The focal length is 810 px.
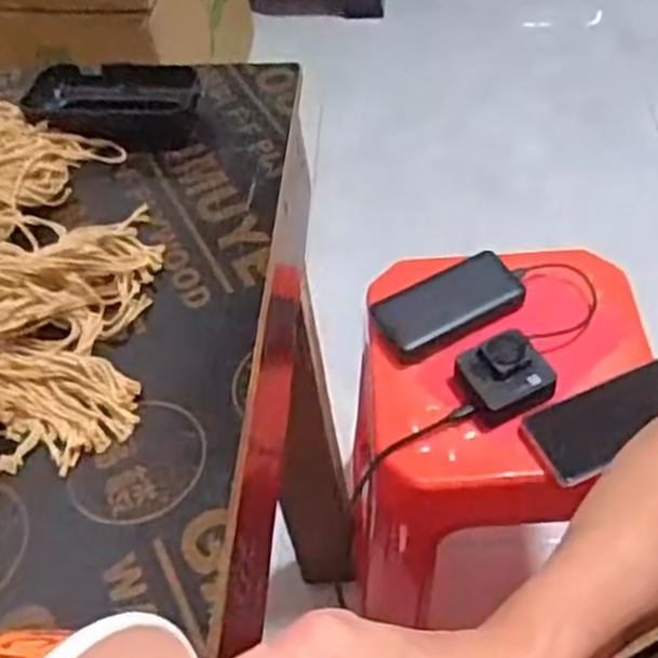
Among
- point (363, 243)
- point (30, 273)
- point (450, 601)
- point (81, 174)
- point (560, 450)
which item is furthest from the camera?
point (363, 243)

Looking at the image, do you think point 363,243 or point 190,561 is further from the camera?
point 363,243

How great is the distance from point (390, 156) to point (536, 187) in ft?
1.75

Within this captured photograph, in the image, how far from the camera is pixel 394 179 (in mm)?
1776

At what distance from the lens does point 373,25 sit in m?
2.20

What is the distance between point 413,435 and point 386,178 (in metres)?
1.10

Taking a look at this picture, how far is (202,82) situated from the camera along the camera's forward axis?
0.56m

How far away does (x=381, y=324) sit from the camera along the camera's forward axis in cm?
83.9

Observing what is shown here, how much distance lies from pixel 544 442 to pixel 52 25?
973 millimetres

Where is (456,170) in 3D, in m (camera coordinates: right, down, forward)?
(0.308, -0.383, 1.923)

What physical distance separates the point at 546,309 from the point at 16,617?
0.62 metres

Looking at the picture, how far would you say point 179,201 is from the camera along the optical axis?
0.49 metres

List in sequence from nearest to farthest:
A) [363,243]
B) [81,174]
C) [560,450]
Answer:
[81,174]
[560,450]
[363,243]

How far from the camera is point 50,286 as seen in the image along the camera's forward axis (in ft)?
1.42

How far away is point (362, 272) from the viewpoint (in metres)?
1.86

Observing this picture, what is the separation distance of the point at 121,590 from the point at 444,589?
3.751 feet

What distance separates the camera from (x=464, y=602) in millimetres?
1394

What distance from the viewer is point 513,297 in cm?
84.6

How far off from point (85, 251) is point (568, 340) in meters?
0.53

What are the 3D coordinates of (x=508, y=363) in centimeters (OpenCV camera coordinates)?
(17.2, 3.3, 76.7)

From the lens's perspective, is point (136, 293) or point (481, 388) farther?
point (481, 388)

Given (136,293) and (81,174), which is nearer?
(136,293)

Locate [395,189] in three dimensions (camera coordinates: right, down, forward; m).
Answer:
(0.149, -0.308, 1.771)
